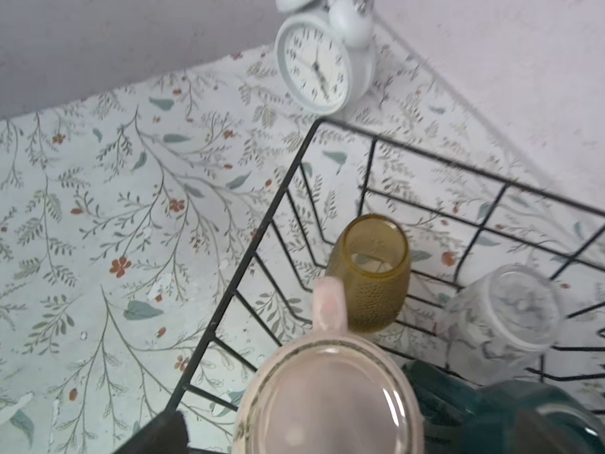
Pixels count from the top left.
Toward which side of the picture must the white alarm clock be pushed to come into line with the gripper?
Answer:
Right
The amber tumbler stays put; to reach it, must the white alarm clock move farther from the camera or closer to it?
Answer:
Closer
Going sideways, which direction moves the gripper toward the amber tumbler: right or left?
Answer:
Right
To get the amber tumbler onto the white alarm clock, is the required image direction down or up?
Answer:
Up
